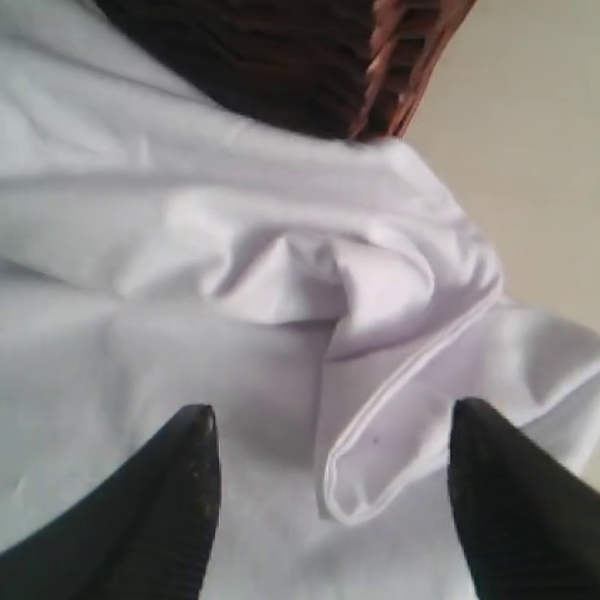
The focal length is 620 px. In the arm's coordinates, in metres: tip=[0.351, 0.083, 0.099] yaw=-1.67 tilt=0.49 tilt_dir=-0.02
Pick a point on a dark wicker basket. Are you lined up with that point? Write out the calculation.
Dark wicker basket: pixel (323, 66)
Spot straight below the gripper: (337, 404)
Offset right in the picture ≈ -0.005 m
Offset up in the picture ≈ 0.098 m
Picture right, in the arm's axes = (cos(yaw), sin(yaw)) = (cos(-1.67), sin(-1.67)) = (-0.099, -0.995)
Picture up, in the arm's axes = (-sin(yaw), cos(yaw)) = (0.995, -0.099)
Move = offset right × picture right + offset up × picture up = -0.005 × (-0.099, -0.995) + 0.098 × (0.995, -0.099) = (0.098, -0.005) m
Target = tip + move = (0.351, 0.083) + (0.098, -0.005) = (0.449, 0.078) m
Length of the move = √(0.098² + (-0.005)²) = 0.098 m
Lined up (within 0.02 m)? 0.098 ≥ 0.02, so no
